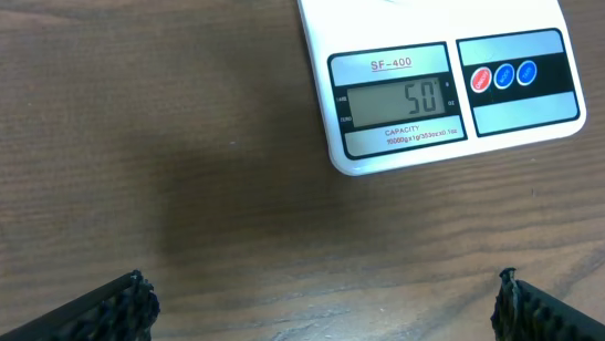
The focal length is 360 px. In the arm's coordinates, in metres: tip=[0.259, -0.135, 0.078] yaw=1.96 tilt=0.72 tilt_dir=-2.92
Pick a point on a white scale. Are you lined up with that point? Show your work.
White scale: at (447, 73)
Spot straight below the gripper: (300, 284)
Offset right in the picture ~ 0.074 m
Offset up in the picture ~ 0.110 m
Picture right, in the arm's axes = (cos(yaw), sin(yaw)) = (cos(1.96), sin(1.96)) = (-0.379, 0.925)
Picture up, in the arm's axes = (-sin(yaw), cos(yaw)) = (-0.925, -0.379)
Move = offset right * picture right + offset up * picture up = 0.074 * (-0.379, 0.925) + 0.110 * (-0.925, -0.379) = (-0.130, 0.027) m
Target = tip + move = (0.259, -0.135) + (-0.130, 0.027) = (0.129, -0.108) m
Distance to move = sqrt((-0.130)**2 + 0.027**2) = 0.133 m
Lined up (within 0.02 m)? 0.133 >= 0.02, so no
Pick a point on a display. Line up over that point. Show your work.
Display: at (407, 100)
Spot straight below the gripper: (300, 284)
Offset right in the picture ~ 0.052 m
Offset up in the picture ~ 0.093 m
Picture right, in the arm's axes = (cos(yaw), sin(yaw)) = (cos(1.96), sin(1.96)) = (-0.379, 0.925)
Picture up, in the arm's axes = (-sin(yaw), cos(yaw)) = (-0.925, -0.379)
Move = offset right * picture right + offset up * picture up = 0.052 * (-0.379, 0.925) + 0.093 * (-0.925, -0.379) = (-0.106, 0.013) m
Target = tip + move = (0.259, -0.135) + (-0.106, 0.013) = (0.153, -0.122) m
Distance to move = sqrt((-0.106)**2 + 0.013**2) = 0.107 m
Already lined up (within 0.02 m)? 0.107 >= 0.02, so no
